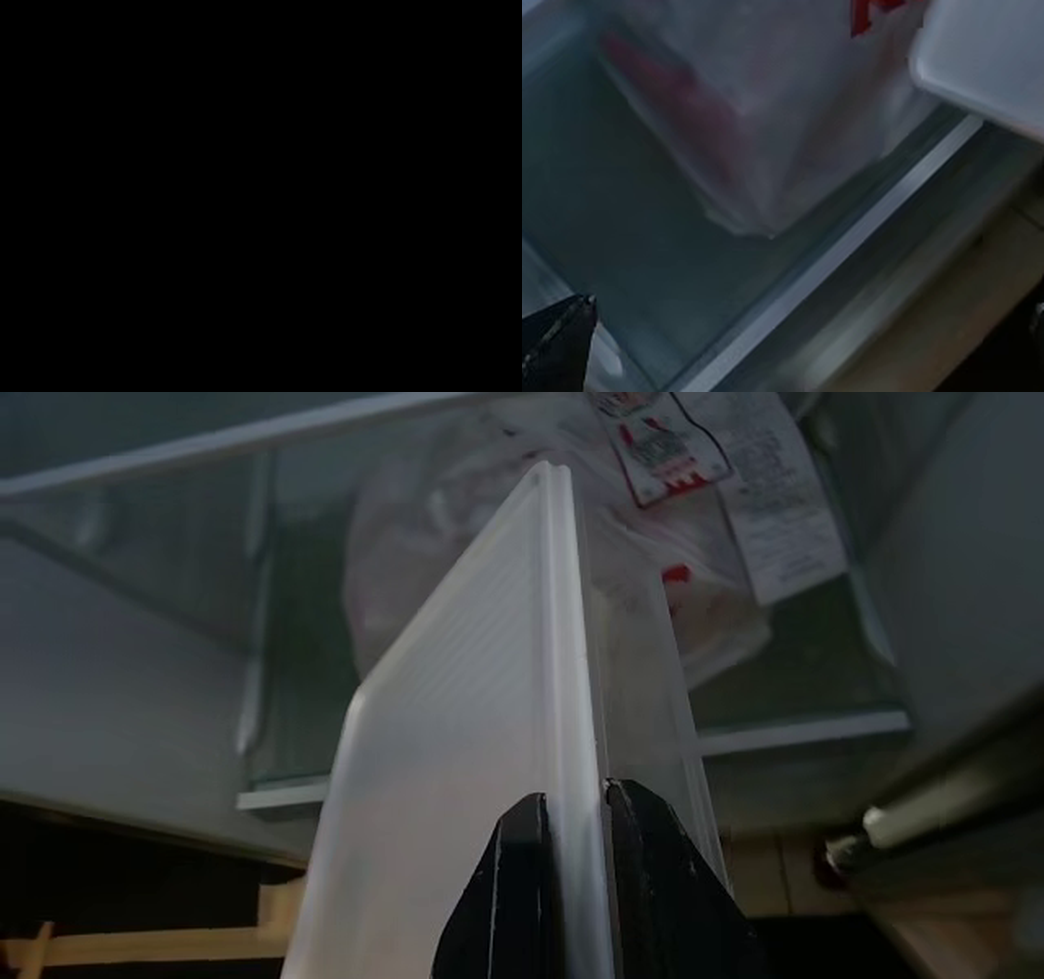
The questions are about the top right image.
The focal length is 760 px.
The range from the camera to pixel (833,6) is 0.418 m.
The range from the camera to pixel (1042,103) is 0.278 m.
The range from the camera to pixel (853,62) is 0.429 m.
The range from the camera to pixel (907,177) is 0.484 m.
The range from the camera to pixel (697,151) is 0.410 m.
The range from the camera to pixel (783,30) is 0.406 m.
